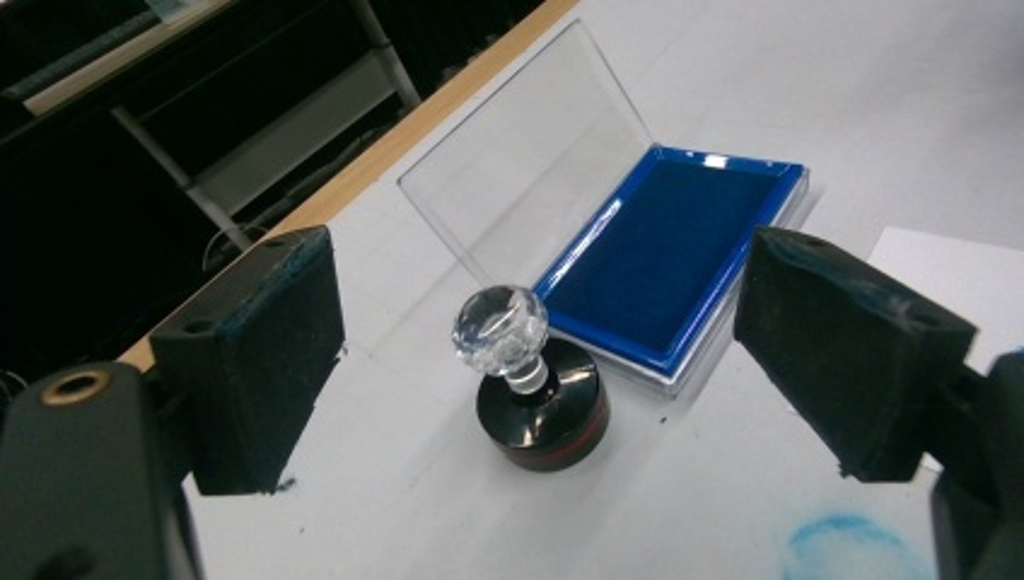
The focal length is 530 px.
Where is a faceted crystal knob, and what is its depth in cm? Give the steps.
Location: (498, 332)
Opposite edges: (452, 339), (544, 339)
Size in pixels = 544 - 452 = 92 px
Physical size ≈ 3.2 cm
Depth = focal length · physical size / size in pixels = 530 · 3.2 / 92 = 18.4 cm
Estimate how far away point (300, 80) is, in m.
1.581
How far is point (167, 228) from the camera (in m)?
1.457
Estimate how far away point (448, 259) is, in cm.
32.8
